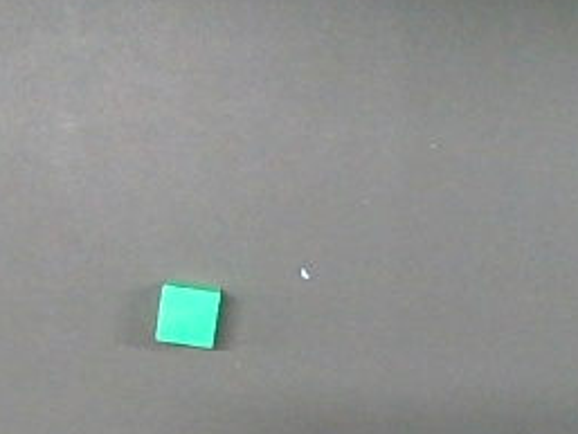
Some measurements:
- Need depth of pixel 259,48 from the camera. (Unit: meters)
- 0.567 meters
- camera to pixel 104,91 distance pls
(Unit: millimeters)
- 559 millimeters
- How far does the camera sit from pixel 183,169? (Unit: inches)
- 22.2 inches
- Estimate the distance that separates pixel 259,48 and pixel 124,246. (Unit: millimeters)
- 152 millimeters
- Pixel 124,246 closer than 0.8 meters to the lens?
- yes
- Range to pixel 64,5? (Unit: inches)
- 21.9 inches
